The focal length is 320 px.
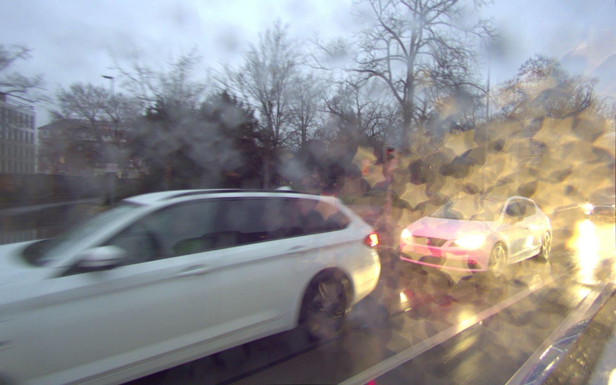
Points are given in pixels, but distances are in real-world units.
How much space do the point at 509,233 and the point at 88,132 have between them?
2446 inches

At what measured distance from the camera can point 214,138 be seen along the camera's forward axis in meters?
29.9

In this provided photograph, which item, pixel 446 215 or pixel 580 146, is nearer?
pixel 446 215

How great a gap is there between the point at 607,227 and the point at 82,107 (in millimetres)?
67286

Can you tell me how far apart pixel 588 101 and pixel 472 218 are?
35299mm

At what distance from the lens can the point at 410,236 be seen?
20.8ft

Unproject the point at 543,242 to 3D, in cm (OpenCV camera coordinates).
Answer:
(515, 112, 685)

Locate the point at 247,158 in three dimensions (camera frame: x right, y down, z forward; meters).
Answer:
(-4.49, -2.36, 25.23)

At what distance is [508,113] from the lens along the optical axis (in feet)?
93.5

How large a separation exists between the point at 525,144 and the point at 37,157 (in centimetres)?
5348

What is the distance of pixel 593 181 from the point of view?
44788 millimetres

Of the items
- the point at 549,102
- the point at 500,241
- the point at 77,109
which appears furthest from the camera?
the point at 77,109

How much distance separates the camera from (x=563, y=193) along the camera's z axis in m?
33.6

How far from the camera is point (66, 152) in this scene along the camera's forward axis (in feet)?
129

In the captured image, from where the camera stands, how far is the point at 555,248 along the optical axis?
719cm

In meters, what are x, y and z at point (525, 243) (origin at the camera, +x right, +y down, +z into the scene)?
(4.26, 1.02, 6.12)

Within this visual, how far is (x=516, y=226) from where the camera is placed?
19.8ft

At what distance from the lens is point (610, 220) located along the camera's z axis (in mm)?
17280

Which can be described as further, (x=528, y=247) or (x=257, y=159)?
(x=257, y=159)

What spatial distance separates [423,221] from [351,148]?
146ft

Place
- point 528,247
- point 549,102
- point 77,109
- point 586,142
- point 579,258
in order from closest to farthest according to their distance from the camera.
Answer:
point 528,247
point 579,258
point 549,102
point 586,142
point 77,109

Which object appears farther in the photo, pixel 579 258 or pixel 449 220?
pixel 579 258

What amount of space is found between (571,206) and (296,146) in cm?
3228
